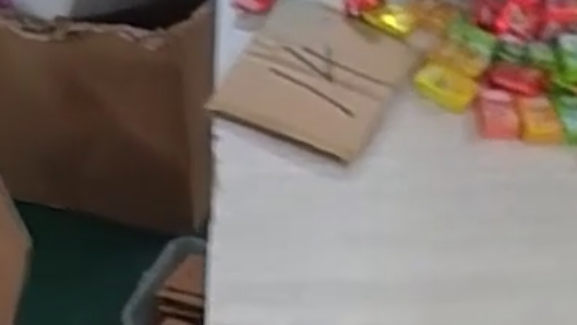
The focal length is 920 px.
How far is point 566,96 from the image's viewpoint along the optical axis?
0.45 metres

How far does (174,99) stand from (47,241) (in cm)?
28.1

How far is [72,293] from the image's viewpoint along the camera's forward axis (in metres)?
1.17

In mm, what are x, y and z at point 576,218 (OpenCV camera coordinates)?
(126, 25, 410)

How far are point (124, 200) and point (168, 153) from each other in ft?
0.35

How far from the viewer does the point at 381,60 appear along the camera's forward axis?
0.47 metres

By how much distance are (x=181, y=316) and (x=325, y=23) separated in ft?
2.18

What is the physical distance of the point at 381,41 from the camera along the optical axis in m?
0.48

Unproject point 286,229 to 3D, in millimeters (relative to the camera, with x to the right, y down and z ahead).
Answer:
(-1, 30, 406)

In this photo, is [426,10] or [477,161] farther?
[426,10]

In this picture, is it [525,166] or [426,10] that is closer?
[525,166]

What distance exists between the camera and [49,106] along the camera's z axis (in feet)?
3.74

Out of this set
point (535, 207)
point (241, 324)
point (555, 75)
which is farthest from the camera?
point (555, 75)

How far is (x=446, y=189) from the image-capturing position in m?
0.42

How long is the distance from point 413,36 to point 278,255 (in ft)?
0.53

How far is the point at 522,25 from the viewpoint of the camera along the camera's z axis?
1.537 ft

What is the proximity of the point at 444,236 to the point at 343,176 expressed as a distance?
5.5 cm

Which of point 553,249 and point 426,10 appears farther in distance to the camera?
point 426,10

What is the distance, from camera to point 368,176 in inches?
16.85

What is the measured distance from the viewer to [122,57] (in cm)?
106.5

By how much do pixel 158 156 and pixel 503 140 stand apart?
0.77 m

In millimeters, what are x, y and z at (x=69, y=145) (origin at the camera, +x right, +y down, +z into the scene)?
(-283, -22, 1175)

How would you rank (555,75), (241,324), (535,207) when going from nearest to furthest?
(241,324) < (535,207) < (555,75)
